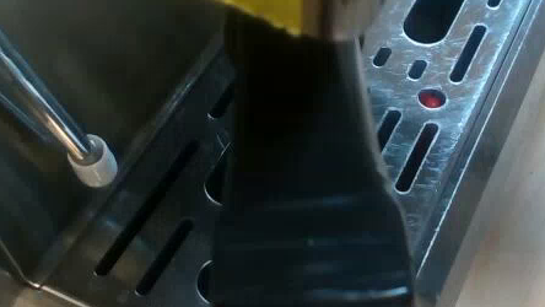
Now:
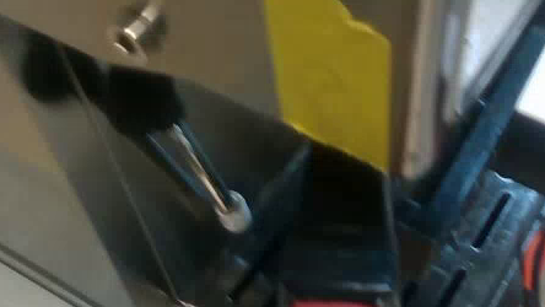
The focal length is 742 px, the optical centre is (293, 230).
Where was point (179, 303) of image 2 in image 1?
[29, 286]
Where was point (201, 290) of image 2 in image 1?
[59, 265]
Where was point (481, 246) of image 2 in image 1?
[407, 185]
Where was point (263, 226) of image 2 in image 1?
[136, 178]
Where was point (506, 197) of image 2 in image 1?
[430, 125]
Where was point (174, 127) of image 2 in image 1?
out of view
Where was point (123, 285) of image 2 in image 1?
out of view
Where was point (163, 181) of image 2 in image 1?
out of view
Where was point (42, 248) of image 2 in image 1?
out of view
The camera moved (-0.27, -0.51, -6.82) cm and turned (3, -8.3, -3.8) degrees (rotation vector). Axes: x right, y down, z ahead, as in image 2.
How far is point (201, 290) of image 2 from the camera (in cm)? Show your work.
In image 1: (59, 265)
Lens distortion: small
Without the rotation = (59, 265) rotated by (-3, 8.3, 3.8) degrees = (169, 291)
Shift in x = 169 − 201 = -32 px
Pixels from centre = 169 − 293 = -124 px
Depth = (focal length × move right − pixels from centre × move ahead) / shift = (742 × (-0.27) − (-124) × (-6.82)) / (-32) = (-200.34 − 845.68) / (-32) = -1046.02 / (-32) = 32.7 cm
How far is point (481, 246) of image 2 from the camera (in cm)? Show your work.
In image 1: (407, 185)
Lens distortion: small
Without the rotation = (407, 185) rotated by (-3, 8.3, 3.8) degrees = (522, 235)
Shift in x = 522 − 481 = 41 px
Pixels from centre = 522 − 293 = 229 px
Depth = (focal length × move right − pixels from centre × move ahead) / shift = (742 × (-0.27) − 229 × (-6.82)) / 41 = (-200.34 − (-1561.78)) / 41 = 1361.44 / 41 = 33.2 cm
